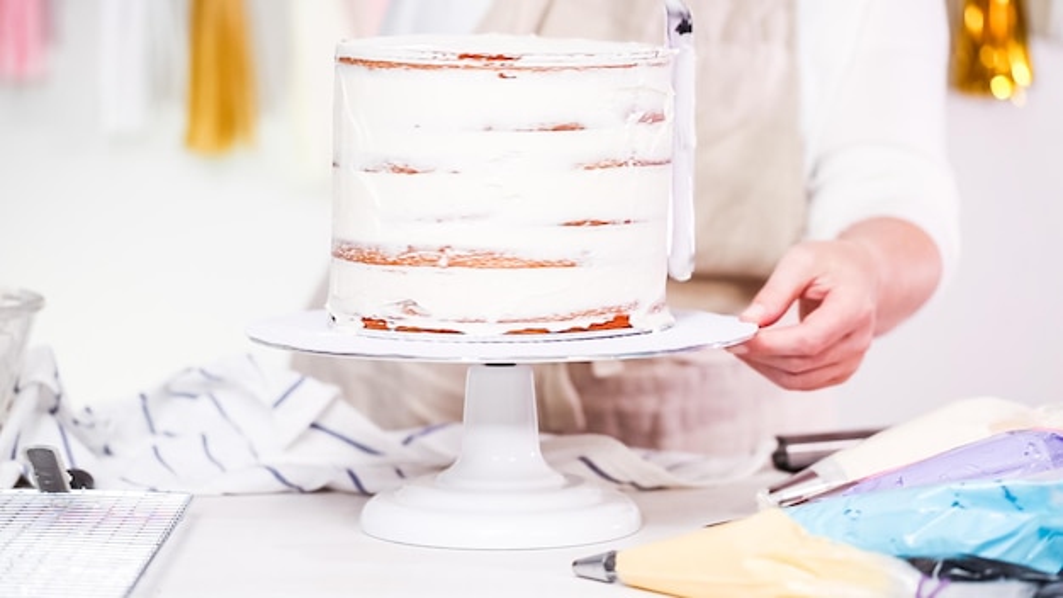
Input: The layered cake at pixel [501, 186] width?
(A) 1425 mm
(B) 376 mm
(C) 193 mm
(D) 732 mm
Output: C
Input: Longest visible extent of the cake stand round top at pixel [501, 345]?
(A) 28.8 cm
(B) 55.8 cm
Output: A
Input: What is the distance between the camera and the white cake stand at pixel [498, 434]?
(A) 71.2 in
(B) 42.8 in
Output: A
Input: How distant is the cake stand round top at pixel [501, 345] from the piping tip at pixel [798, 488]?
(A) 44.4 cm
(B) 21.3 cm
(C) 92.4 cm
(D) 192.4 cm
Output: B
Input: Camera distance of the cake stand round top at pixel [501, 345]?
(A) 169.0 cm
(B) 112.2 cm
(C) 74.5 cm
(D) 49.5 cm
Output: A
